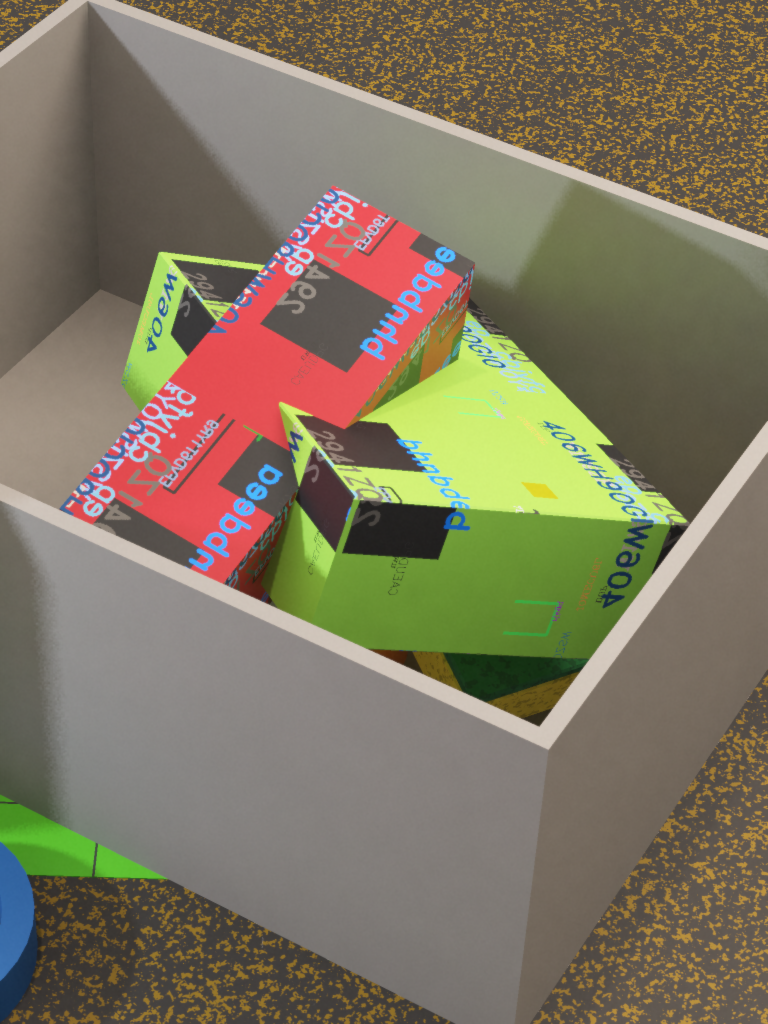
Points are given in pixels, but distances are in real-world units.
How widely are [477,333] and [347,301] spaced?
12.0 cm

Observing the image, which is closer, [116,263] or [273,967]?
[273,967]

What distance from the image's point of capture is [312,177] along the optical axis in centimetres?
117.5

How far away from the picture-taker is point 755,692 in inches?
43.92

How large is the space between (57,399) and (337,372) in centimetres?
27.6

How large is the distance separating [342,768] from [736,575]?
0.605 feet

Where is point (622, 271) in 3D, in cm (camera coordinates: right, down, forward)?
(10.3, -10.3, 111.2)

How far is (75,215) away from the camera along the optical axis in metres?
1.247

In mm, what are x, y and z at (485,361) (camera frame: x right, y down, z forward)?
(43, -64, 1091)

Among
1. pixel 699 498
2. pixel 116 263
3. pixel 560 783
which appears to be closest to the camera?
pixel 560 783

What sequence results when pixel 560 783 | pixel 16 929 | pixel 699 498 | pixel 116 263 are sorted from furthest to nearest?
pixel 116 263 → pixel 699 498 → pixel 16 929 → pixel 560 783

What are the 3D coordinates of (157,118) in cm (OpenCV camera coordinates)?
(-10.6, -18.3, 120.4)

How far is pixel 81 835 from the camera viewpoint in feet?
3.418

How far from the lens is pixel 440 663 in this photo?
3.511ft

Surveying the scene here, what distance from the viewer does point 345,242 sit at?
1.027 meters

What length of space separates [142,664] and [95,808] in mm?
100

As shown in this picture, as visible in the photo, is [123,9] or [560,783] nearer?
[560,783]

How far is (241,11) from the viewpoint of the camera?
149.7cm

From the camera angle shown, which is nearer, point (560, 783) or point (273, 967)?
point (560, 783)

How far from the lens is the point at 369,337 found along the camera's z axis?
1.004 meters

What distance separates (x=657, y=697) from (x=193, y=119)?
0.388 metres

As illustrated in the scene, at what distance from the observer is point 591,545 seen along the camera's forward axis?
0.987m

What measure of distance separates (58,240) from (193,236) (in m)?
0.065
